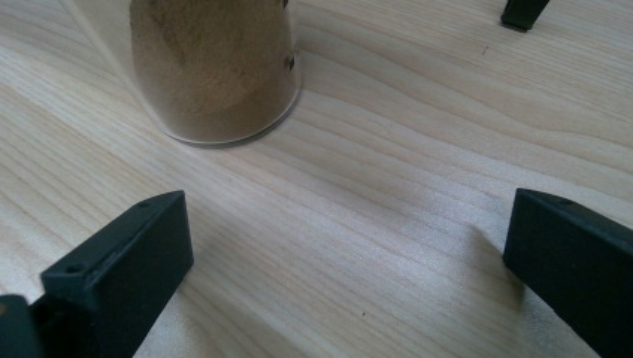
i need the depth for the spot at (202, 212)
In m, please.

Around 0.105 metres.

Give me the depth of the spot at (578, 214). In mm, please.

Approximately 66 millimetres.

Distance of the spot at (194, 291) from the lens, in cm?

Maybe 9.4 centimetres.

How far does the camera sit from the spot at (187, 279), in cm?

The camera is 9.5 centimetres from the spot at (187, 279).

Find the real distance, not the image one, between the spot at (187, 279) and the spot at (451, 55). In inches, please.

5.1 inches

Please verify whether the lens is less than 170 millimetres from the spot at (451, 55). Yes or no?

Yes

